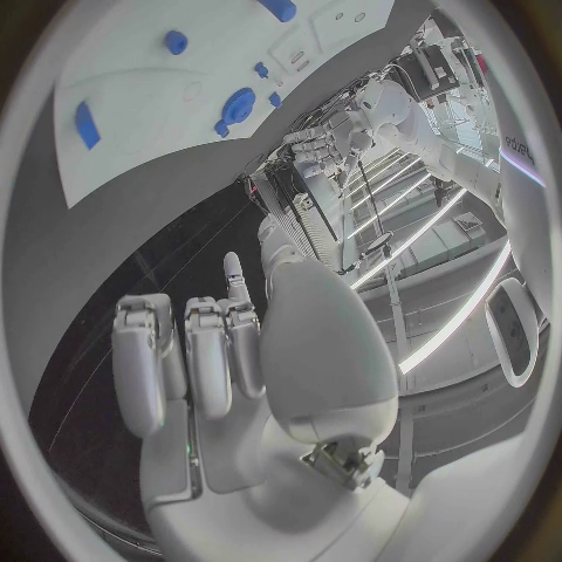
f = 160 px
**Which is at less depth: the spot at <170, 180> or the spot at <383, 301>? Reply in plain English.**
Should be the spot at <170, 180>.

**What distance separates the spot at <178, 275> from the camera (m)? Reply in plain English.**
Approximately 0.672m.

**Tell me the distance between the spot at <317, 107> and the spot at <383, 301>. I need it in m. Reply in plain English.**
Around 3.365m, point to point.

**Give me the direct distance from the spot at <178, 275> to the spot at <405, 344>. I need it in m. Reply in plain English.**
Roughly 2.715m.

